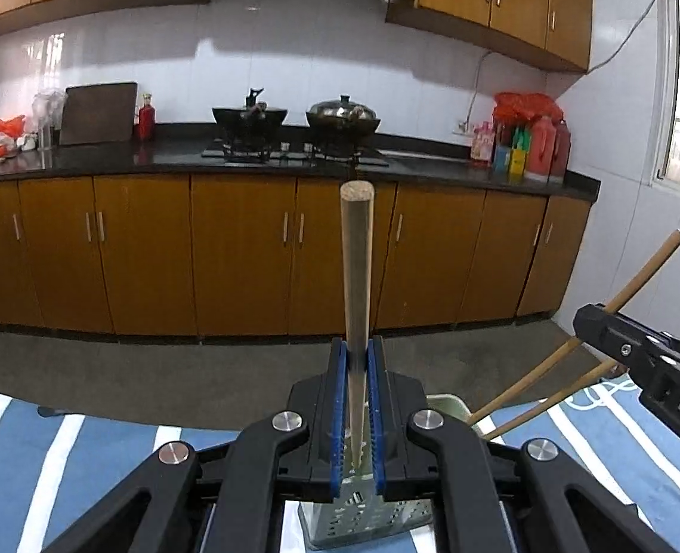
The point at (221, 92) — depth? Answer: Around 61.3in
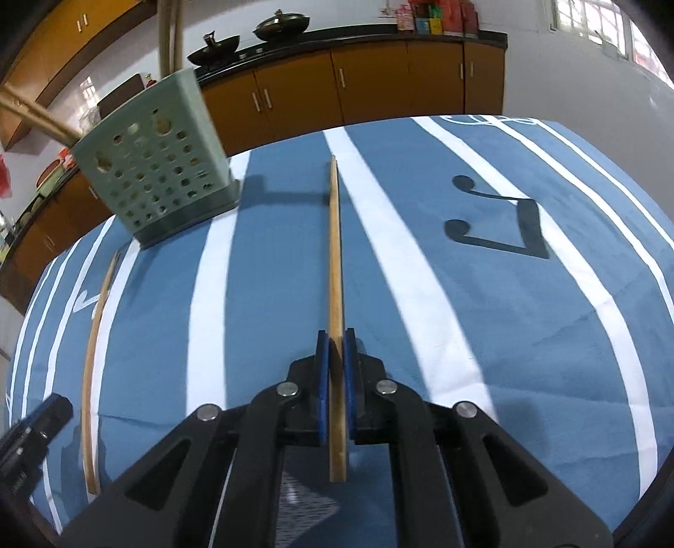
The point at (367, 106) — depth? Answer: Around 46.7in
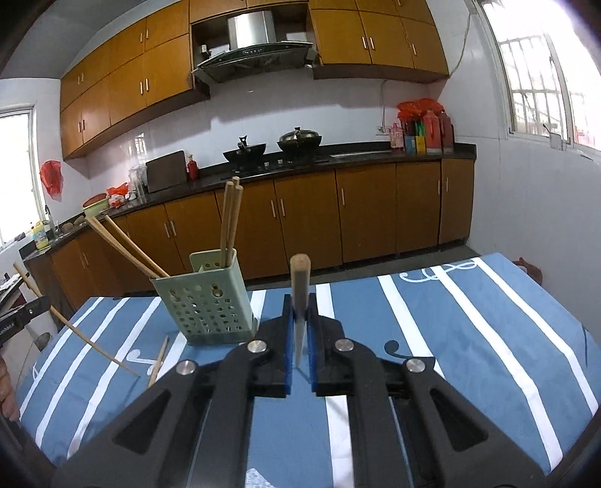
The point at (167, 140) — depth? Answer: Around 66.7in
